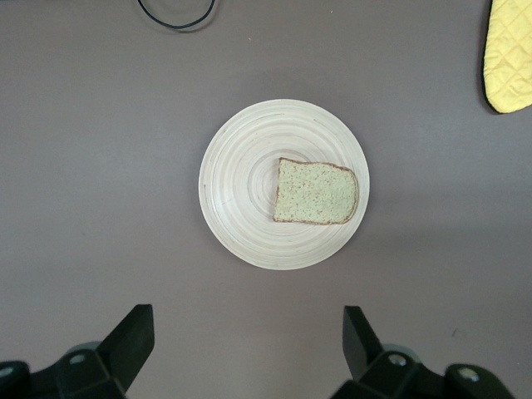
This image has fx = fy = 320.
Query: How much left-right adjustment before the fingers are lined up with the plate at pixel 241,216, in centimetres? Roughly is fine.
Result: 4 cm left
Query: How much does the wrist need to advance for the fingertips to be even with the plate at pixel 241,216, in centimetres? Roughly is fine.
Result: Approximately 44 cm
